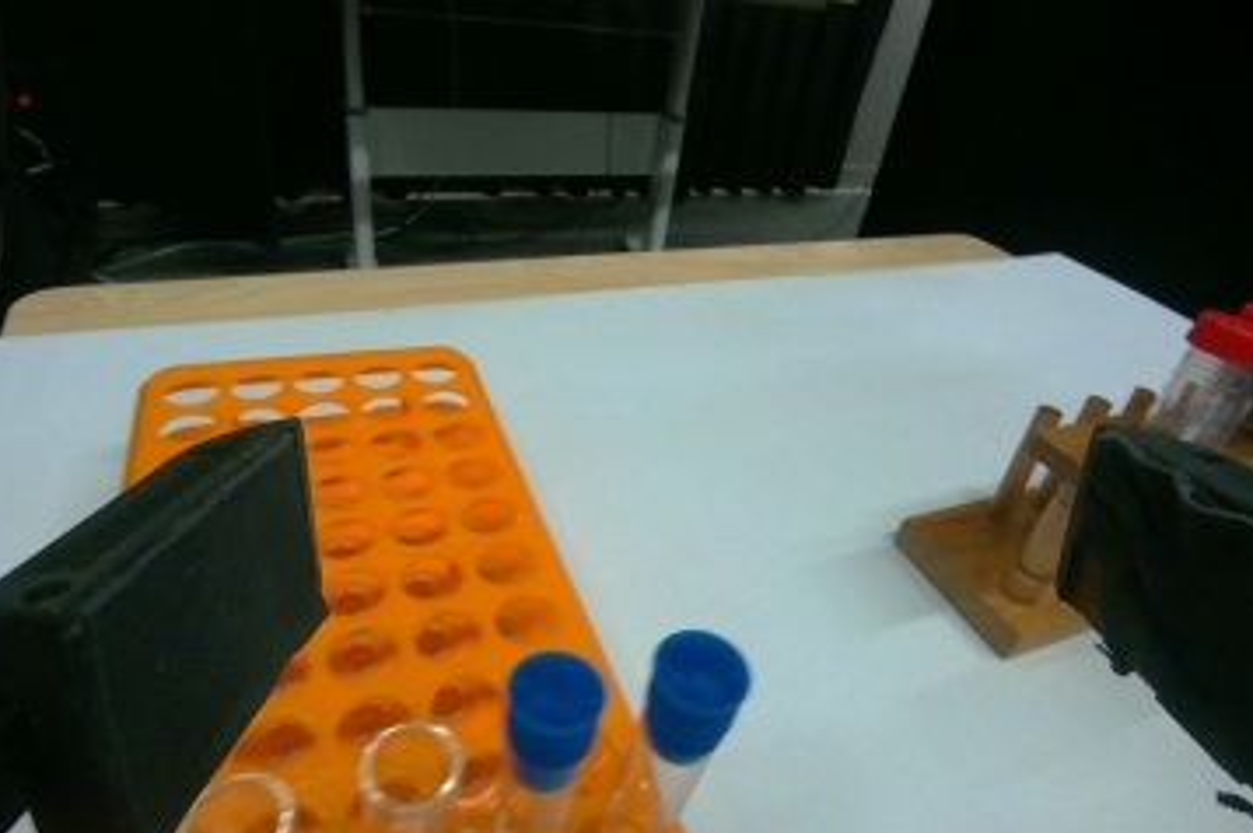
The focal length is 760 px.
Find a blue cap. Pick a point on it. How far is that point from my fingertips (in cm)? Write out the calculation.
Where the fingertips would meet: pixel (681, 472), depth: about 11.4 cm
Blue cap: pixel (701, 673), depth: about 12.5 cm
Ahead = object depth - fingertip depth = 12.5 - 11.4 = 1.1 cm
Right of the fingertips: about 0.4 cm
Down from the fingertips: about 3.4 cm
Straight-line distance = sqrt(ahead^2 + right^2 + down^2) = sqrt(1.1^2 + 0.4^2 + 3.4^2) = 3.6 cm
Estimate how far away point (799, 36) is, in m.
2.365
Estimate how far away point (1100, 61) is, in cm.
115.1
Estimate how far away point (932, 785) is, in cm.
24.4
